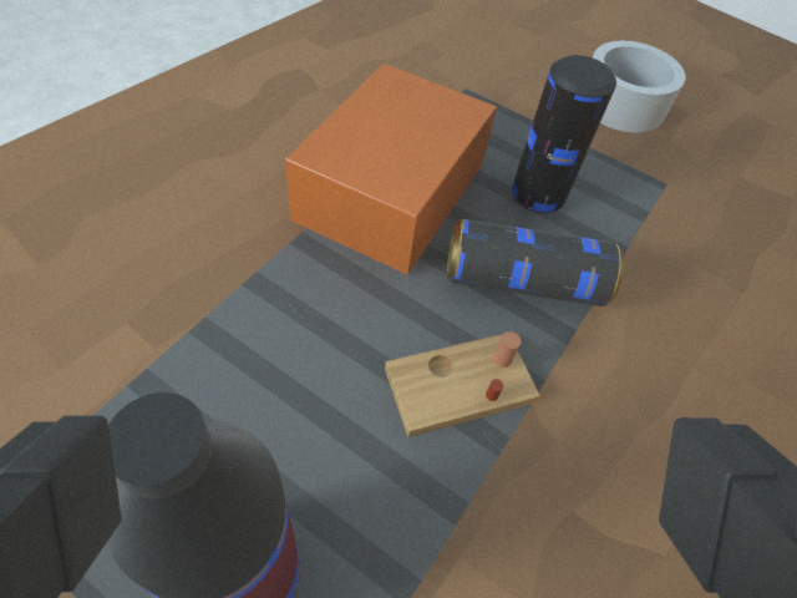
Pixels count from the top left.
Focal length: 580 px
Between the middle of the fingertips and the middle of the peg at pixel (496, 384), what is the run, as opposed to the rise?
18 centimeters.
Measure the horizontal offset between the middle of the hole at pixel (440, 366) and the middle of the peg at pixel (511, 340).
5 centimeters.
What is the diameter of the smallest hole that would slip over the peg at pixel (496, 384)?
1 centimeter.
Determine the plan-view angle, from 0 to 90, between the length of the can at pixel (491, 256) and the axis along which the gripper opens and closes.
8 deg.
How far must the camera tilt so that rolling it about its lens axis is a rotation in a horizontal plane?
36 deg.
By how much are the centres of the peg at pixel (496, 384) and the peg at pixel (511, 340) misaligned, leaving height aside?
3 centimeters.
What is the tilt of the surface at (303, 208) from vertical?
0 deg.
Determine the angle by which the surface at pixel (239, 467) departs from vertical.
26 deg.
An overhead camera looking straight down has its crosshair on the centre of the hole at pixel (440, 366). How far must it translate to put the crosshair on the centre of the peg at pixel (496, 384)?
4 centimeters.
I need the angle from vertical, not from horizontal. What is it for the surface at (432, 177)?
90 deg.
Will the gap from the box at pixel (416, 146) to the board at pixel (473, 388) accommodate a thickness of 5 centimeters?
Yes.
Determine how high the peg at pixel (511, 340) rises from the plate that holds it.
3 centimeters.
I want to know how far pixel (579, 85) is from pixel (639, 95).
20 centimeters.
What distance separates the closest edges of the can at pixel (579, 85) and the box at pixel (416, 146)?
4 centimeters.
